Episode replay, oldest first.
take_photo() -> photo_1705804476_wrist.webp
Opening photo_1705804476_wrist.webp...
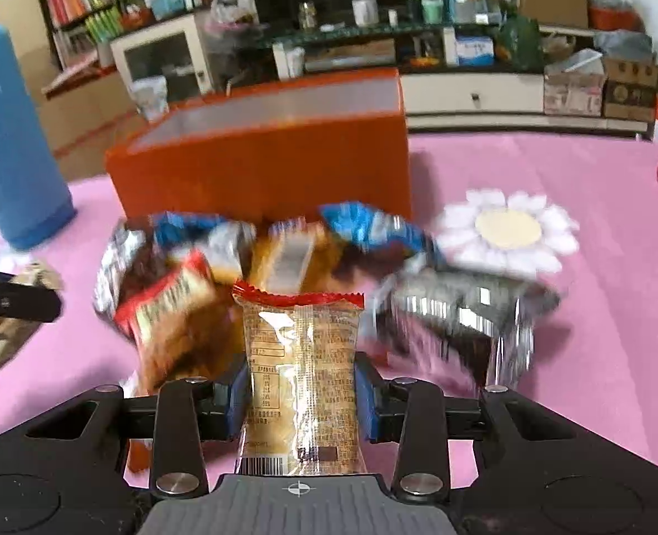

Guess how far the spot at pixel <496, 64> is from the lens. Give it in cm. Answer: Estimated at 133 cm.
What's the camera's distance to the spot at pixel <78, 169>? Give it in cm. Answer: Approximately 135 cm.
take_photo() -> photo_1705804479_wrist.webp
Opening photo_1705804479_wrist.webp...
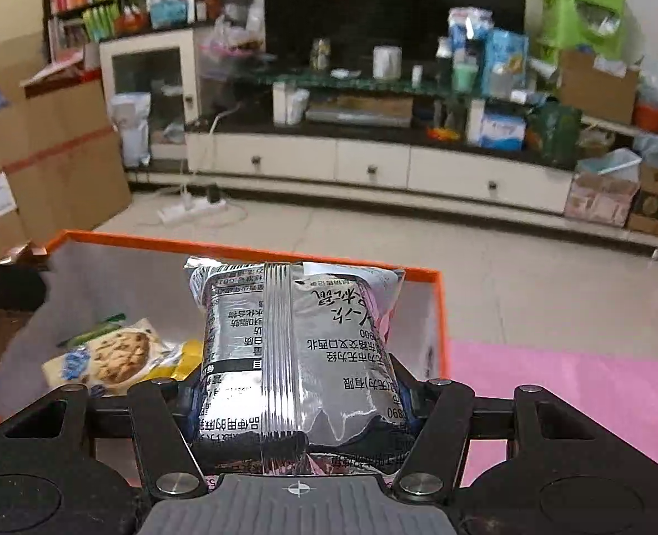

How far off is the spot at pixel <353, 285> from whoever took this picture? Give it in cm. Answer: It's roughly 13 cm from the lens.
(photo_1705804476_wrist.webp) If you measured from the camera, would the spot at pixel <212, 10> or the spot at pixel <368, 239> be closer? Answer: Closer: the spot at pixel <368, 239>
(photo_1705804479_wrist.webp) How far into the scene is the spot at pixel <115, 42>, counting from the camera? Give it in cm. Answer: Close to 136 cm.
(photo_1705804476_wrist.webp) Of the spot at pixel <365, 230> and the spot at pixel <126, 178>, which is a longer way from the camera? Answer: The more distant is the spot at pixel <126, 178>.
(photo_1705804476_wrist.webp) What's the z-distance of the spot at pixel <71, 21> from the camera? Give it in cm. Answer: It's roughly 171 cm from the lens.
